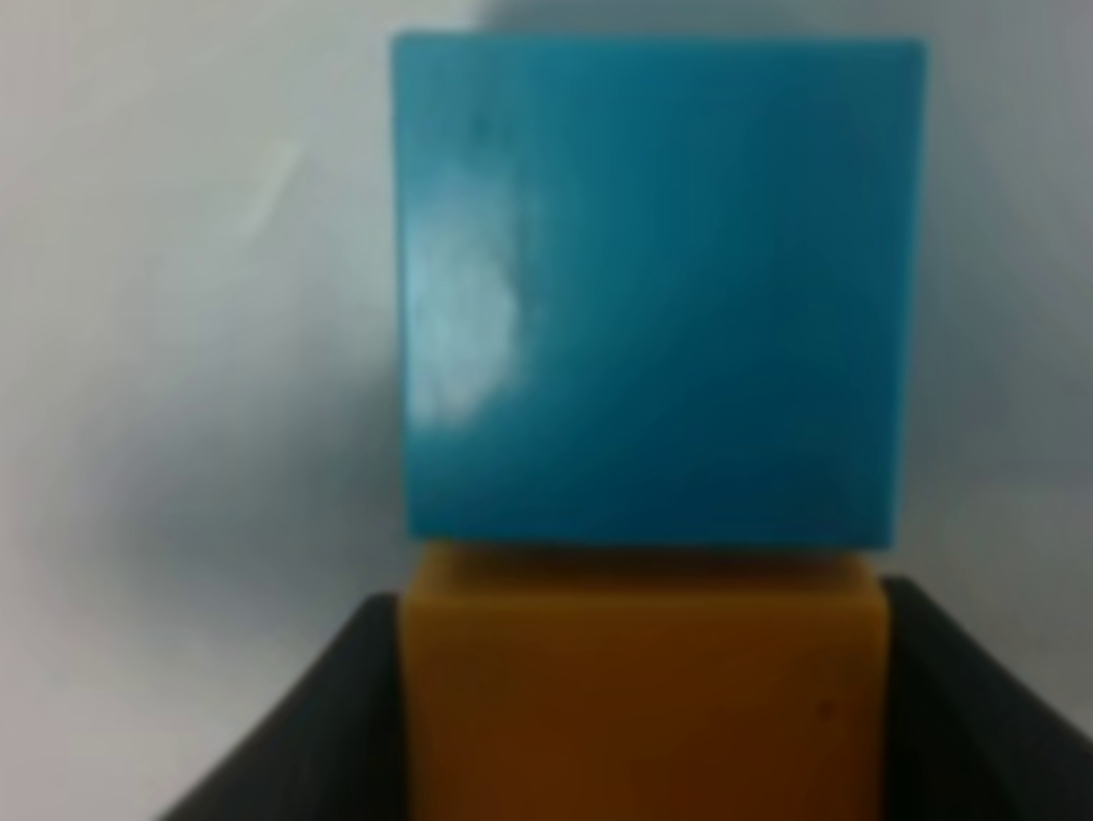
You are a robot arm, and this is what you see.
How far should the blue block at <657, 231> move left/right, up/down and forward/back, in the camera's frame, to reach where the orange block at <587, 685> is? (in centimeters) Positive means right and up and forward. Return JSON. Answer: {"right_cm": -0.6, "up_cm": -3.8, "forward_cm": 0.7}
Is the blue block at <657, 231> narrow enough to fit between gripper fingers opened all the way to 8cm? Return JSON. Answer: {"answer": true}
